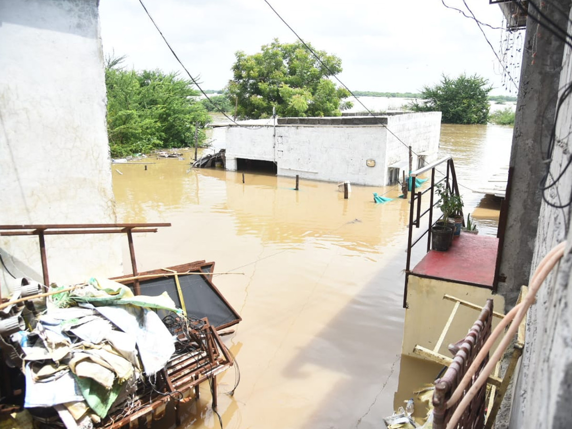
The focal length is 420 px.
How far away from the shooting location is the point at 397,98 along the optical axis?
45469 mm

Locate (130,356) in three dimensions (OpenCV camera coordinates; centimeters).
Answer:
(-143, 131, 391)

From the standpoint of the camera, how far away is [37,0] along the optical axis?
16.3ft

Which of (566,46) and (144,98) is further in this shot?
(144,98)

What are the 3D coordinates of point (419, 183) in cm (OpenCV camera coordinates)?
(474, -111, 1512)

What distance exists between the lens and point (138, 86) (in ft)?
90.9

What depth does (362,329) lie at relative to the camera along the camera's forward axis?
6.95 m

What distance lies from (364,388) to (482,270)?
84.8 inches

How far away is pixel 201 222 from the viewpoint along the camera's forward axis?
13.1 metres

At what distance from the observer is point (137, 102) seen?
89.6ft

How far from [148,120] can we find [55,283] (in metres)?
24.0

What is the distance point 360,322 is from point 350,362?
1126 mm

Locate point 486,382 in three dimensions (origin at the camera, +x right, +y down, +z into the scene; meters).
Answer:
(1.34, 1.12, 2.83)

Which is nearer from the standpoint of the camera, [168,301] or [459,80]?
[168,301]

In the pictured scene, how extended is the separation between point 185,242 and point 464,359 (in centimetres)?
969

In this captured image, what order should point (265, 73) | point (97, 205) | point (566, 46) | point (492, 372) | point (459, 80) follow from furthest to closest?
1. point (459, 80)
2. point (265, 73)
3. point (97, 205)
4. point (492, 372)
5. point (566, 46)

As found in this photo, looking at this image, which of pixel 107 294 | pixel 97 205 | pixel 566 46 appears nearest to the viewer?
pixel 566 46

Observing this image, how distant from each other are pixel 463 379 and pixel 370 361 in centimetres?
459

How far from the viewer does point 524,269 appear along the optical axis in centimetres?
464

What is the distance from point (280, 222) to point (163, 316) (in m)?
7.99

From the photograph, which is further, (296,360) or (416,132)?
(416,132)

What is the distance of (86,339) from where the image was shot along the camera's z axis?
382cm

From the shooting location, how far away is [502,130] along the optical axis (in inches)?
1596
